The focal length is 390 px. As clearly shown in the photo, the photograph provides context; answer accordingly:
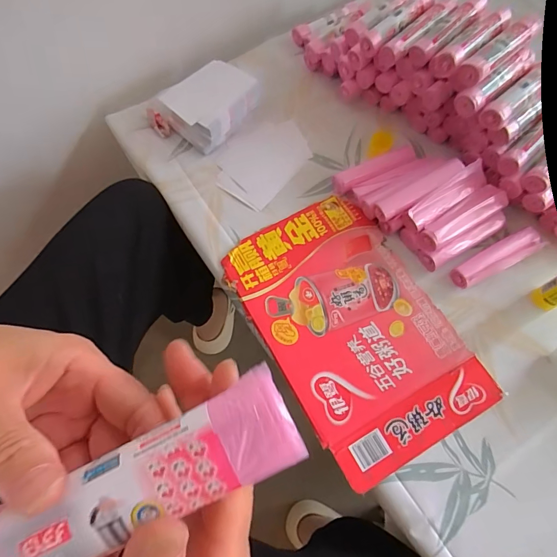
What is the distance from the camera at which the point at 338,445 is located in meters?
0.417

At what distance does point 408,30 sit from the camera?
482mm

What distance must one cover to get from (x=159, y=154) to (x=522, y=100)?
1.541 feet

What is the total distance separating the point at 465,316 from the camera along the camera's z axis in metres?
0.473

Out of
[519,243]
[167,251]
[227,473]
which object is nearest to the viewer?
[227,473]

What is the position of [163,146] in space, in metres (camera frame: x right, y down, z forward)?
(-0.168, -0.194, 0.574)

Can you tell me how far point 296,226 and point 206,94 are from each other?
222mm

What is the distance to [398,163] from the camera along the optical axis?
20.77 inches

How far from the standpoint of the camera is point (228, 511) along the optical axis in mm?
152

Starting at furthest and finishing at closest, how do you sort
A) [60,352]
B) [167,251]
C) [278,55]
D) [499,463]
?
[278,55], [167,251], [499,463], [60,352]

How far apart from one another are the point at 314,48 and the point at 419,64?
16.7 cm

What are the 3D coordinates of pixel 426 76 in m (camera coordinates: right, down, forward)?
(0.188, -0.258, 0.498)

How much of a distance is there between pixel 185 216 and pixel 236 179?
3.51 inches

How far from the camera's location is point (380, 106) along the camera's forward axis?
0.587 metres

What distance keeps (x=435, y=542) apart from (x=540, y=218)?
400 mm

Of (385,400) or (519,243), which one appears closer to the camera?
(385,400)

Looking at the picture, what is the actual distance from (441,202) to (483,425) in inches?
10.19

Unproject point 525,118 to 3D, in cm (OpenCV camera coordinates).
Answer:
(30.0, -19.5, 47.5)

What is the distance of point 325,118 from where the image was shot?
58.9 centimetres

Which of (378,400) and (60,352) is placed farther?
(378,400)

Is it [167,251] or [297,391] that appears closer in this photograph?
[297,391]

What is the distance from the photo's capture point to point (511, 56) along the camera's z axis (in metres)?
0.458

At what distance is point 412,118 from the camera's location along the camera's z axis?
0.569 metres
